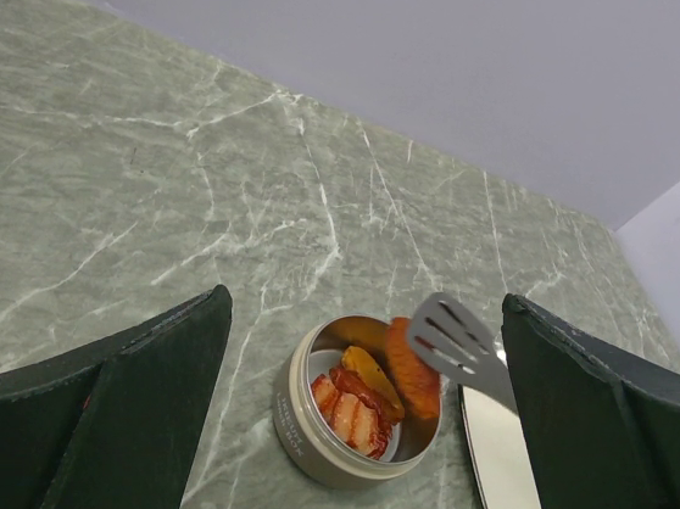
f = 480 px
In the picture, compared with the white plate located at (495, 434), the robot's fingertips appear higher.
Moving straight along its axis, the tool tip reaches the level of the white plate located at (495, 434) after 5.5 cm.
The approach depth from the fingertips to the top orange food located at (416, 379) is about 6.3 cm.
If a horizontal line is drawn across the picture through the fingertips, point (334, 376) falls below it.
